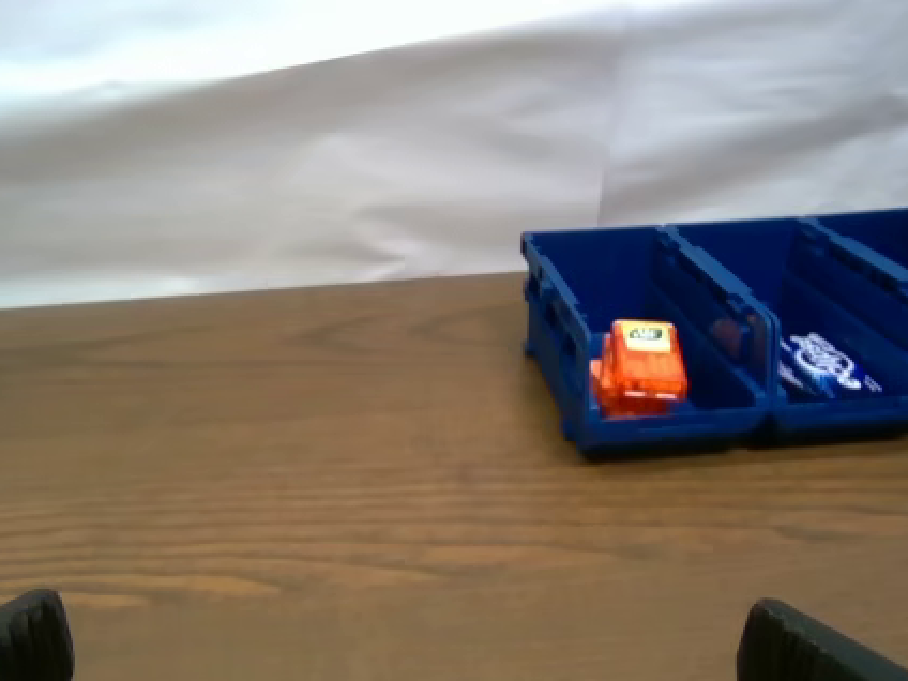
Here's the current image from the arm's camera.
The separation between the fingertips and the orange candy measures 32.7 cm.
